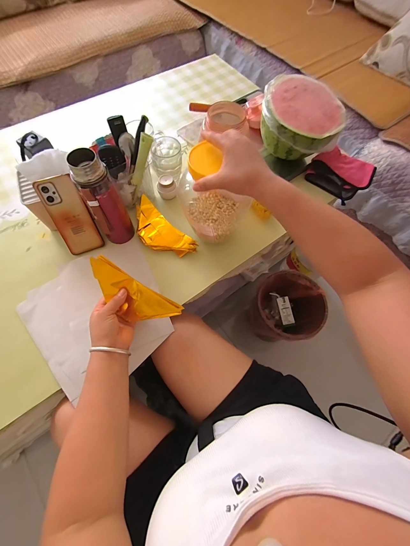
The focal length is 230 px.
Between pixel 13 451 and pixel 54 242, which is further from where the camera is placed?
pixel 13 451

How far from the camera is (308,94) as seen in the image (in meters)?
0.56

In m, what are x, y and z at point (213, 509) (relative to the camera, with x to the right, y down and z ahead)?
(0.009, 0.247, 0.240)

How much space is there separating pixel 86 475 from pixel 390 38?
1.66 meters

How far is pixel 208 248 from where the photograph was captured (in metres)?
0.55

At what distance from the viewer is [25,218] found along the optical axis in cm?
57.6

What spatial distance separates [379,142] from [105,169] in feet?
3.24

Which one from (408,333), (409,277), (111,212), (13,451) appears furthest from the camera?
(13,451)

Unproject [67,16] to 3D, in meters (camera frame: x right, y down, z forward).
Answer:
(-0.668, -1.247, 1.114)

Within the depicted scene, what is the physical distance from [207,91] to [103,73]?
64.4 cm

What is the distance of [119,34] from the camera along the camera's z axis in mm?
1029

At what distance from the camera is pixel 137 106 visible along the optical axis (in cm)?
80.1

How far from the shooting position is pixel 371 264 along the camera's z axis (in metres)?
0.30

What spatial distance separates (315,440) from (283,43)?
5.900ft

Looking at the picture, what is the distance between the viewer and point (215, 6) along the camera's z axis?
4.211 ft

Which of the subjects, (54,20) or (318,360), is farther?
(54,20)

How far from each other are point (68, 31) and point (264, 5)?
101.5 cm

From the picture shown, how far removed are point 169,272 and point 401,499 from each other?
1.496 feet

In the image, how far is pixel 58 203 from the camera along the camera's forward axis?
477 mm

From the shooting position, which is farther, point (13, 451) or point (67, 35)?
point (67, 35)

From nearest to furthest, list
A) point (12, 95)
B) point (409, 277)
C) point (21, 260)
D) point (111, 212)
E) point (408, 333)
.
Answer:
point (408, 333) < point (409, 277) < point (111, 212) < point (21, 260) < point (12, 95)

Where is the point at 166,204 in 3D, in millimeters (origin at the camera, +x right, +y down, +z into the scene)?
(-104, -184, 620)

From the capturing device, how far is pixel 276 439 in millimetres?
274
